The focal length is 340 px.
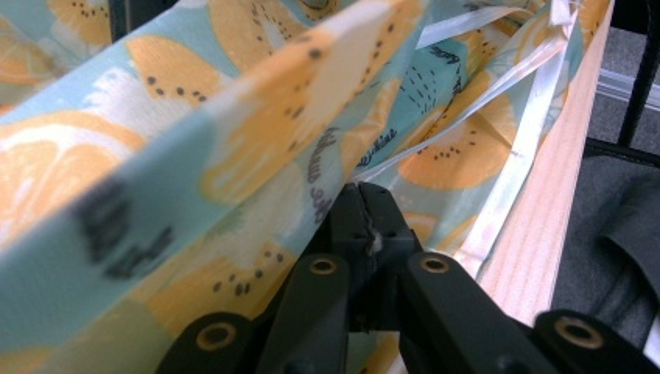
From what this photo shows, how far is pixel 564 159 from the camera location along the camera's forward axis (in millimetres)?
130

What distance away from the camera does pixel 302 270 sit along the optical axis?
0.224 ft

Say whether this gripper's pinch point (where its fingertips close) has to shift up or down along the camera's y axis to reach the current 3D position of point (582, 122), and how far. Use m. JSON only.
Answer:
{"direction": "up", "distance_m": 0.034}

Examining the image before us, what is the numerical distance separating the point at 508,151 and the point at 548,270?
42mm

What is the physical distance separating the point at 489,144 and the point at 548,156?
2.9 centimetres

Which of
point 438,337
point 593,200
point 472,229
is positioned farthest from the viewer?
point 593,200

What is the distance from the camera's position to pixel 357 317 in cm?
7.7

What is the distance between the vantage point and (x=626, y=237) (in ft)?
0.59

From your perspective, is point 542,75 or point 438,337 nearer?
point 438,337

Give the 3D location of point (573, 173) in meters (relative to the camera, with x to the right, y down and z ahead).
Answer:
(0.093, -0.005, 0.128)

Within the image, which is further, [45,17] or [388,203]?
[45,17]

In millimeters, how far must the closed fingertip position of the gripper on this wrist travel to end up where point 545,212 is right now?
68

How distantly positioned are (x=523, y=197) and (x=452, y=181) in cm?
2.9

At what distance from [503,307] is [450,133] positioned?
2.47 inches

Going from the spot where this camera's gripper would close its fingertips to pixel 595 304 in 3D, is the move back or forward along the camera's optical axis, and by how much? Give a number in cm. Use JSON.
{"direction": "forward", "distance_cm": 6.5}

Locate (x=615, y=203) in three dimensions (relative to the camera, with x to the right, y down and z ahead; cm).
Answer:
(17.2, 1.0, 20.2)

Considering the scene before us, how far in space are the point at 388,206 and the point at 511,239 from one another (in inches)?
2.17

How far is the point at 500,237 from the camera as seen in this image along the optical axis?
4.49 inches

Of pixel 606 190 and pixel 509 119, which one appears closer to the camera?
pixel 509 119

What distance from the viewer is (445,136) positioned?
127mm

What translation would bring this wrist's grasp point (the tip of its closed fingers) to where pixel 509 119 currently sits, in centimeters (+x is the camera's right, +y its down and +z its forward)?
(5.6, -3.2, 1.0)

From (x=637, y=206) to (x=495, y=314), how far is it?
0.653 ft

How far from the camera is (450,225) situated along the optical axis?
109 millimetres

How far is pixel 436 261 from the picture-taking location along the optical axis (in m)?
0.07

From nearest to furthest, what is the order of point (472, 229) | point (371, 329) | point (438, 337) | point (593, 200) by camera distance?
point (438, 337) < point (371, 329) < point (472, 229) < point (593, 200)

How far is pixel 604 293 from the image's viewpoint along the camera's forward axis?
0.18 metres

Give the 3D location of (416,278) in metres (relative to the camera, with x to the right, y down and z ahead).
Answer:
(0.017, 0.018, 0.066)
